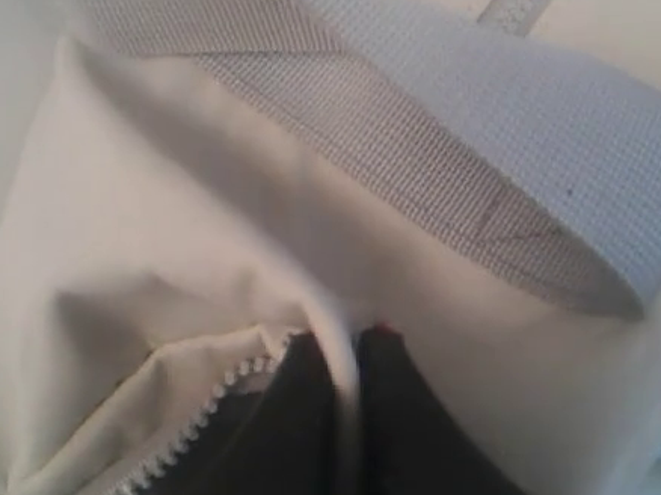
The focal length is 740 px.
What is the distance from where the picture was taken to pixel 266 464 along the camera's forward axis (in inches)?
3.21

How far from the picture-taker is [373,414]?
0.309ft

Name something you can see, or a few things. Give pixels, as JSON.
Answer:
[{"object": "zipper teeth", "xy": [153, 465]}, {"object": "grey webbing strap", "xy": [423, 110]}]

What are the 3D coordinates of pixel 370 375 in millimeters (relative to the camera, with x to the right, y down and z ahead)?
(5, 17, 102)

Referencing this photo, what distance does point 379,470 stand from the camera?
86 millimetres

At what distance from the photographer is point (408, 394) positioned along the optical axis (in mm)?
96

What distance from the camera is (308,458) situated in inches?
3.28

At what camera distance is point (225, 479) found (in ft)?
0.258

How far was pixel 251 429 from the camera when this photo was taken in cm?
8.9

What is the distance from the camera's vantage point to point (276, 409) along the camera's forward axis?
0.304 ft
